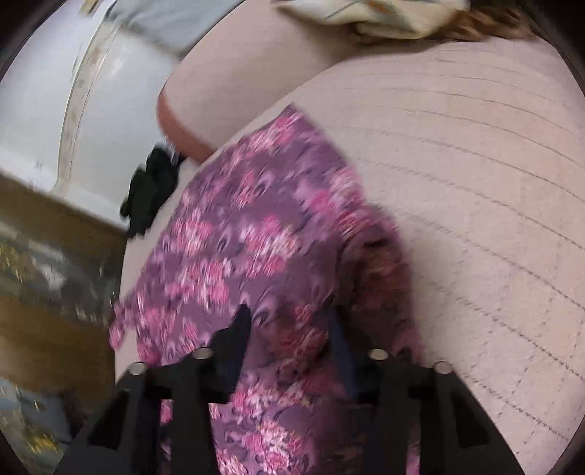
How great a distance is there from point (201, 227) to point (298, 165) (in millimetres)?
160

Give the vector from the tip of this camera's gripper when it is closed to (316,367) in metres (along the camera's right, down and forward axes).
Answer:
(0.017, 0.040, 0.006)

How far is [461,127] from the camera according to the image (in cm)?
11.9

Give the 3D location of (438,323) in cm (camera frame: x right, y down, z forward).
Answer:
(8.7, 4.2, 10.4)

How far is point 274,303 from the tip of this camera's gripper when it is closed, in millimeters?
48

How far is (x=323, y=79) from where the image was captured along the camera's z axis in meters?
0.274

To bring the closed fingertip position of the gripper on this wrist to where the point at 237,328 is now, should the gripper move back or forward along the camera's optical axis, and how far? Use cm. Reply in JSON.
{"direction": "back", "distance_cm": 3.1}

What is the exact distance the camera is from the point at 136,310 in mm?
340

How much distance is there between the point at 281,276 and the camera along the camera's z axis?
0.588 feet

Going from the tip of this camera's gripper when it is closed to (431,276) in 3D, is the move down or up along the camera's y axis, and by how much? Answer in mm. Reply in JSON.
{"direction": "up", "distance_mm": 21}

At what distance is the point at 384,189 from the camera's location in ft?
0.511

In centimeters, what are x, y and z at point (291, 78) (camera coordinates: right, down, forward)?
(0.5, -30.6, 31.7)

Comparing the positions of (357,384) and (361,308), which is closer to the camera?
(357,384)

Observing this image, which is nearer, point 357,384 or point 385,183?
point 357,384

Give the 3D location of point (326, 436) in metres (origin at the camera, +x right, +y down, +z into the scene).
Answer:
(0.023, 0.113, 0.101)

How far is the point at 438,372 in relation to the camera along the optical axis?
60 millimetres

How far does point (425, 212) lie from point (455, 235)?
1.07 inches

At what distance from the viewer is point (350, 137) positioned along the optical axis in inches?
7.68

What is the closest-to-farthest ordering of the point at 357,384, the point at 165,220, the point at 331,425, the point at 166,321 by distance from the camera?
the point at 357,384
the point at 331,425
the point at 166,321
the point at 165,220

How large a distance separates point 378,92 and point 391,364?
0.254m

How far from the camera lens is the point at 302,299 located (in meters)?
0.161

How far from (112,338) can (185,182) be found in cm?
50.9

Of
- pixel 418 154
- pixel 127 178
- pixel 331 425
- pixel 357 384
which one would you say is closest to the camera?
pixel 357 384

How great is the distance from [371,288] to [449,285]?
4.9 cm

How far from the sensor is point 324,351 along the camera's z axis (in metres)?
0.135

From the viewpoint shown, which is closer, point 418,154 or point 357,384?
point 357,384

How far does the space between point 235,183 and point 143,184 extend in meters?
0.397
